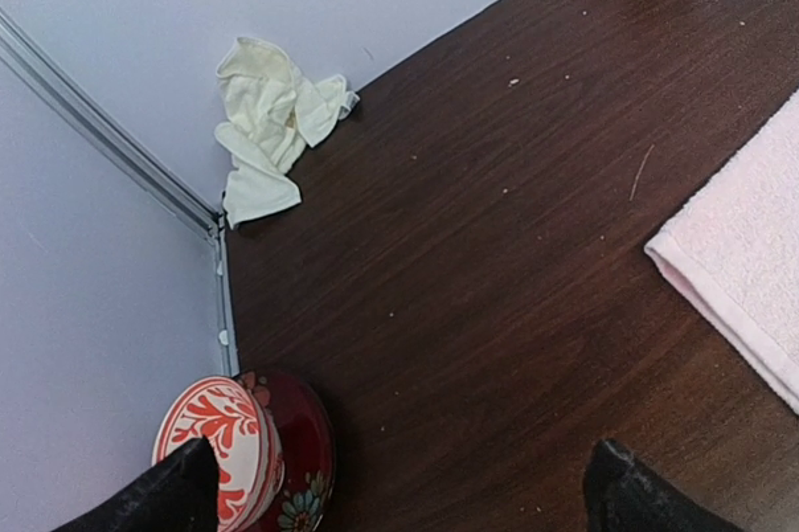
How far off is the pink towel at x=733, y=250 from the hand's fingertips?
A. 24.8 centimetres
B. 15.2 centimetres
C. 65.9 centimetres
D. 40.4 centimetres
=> A. 24.8 centimetres
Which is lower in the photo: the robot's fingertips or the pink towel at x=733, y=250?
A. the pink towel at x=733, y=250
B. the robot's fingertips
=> B. the robot's fingertips
